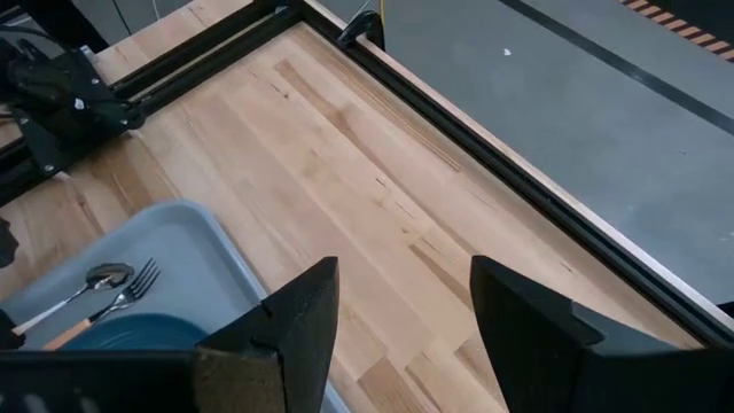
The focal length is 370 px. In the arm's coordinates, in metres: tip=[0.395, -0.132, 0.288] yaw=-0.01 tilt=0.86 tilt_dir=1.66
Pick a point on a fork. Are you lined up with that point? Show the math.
Fork: pixel (130, 286)
Spot straight below the gripper: (415, 368)
Error right in the image ≈ -0.324 m
Error up in the image ≈ 0.087 m
Image right, in the arm's axes = (cos(yaw), sin(yaw)) = (cos(-0.01), sin(-0.01)) = (1.000, -0.010)
Image up, in the arm's axes = (-sin(yaw), cos(yaw)) = (0.010, 1.000)
Move = error right * image right + error up * image up = -0.324 * (1.000, -0.010) + 0.087 * (0.010, 1.000) = (-0.323, 0.090) m
Goal = tip + move = (0.395, -0.132) + (-0.323, 0.090) = (0.072, -0.042) m
Distance to move = sqrt((-0.323)^2 + 0.090^2) = 0.335 m
Lined up (within 0.02 m)? 0.335 >= 0.02, so no
